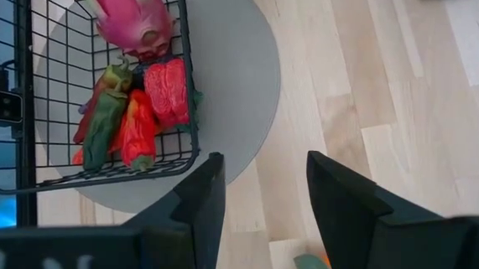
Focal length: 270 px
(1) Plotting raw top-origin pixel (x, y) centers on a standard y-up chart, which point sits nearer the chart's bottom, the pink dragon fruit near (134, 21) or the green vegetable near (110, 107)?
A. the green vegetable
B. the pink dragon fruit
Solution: B
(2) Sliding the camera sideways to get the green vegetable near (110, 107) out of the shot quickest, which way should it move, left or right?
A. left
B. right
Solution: B
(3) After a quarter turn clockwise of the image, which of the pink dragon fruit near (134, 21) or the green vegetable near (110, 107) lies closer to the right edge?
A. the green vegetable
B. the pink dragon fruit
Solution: B
